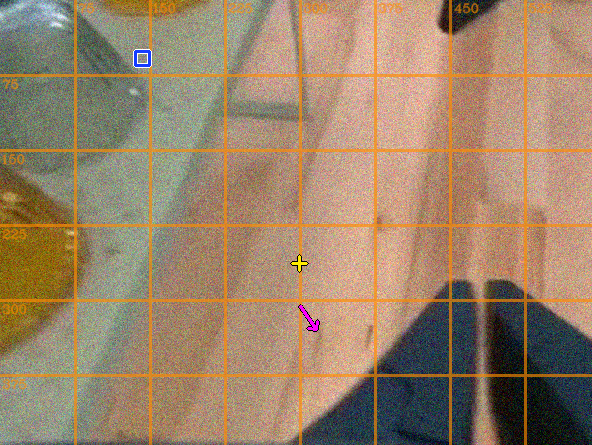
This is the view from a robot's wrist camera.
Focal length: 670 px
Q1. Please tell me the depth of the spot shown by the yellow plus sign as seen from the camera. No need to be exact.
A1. 42 cm

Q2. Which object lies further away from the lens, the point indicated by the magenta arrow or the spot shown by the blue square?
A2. the point indicated by the magenta arrow

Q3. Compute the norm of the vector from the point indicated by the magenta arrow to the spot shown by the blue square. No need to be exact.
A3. 17 cm

